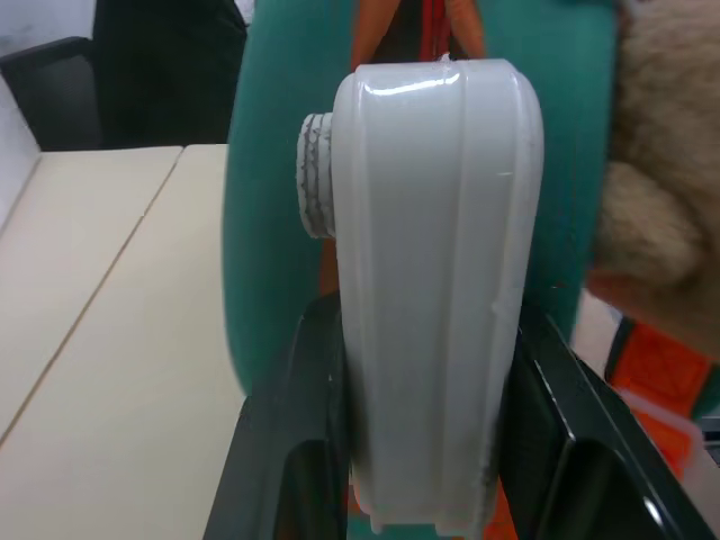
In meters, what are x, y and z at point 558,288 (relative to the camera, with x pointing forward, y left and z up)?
(0.074, -0.033, -0.003)

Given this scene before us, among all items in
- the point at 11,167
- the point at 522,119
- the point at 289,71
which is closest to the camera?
the point at 522,119

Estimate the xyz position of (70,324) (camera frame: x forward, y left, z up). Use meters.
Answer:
(0.356, 0.235, -0.042)

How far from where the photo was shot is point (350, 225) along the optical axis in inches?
2.48

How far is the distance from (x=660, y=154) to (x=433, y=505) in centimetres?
7.4

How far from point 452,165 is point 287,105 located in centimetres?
4.0

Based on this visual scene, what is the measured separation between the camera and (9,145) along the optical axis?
41.5cm

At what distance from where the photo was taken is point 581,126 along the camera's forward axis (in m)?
0.073

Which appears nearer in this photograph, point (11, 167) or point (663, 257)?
point (663, 257)

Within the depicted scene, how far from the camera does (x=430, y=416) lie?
0.232 feet

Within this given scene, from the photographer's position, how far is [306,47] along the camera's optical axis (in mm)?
84

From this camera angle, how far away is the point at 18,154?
16.82 inches

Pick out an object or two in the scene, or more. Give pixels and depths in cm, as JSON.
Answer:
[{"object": "slim case", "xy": [433, 281], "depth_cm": 6.3}]

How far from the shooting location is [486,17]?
7.9cm

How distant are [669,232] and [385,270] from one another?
51 millimetres

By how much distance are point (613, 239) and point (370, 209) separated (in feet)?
0.147

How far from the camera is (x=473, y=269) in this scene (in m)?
0.062

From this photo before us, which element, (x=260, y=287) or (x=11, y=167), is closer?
(x=260, y=287)
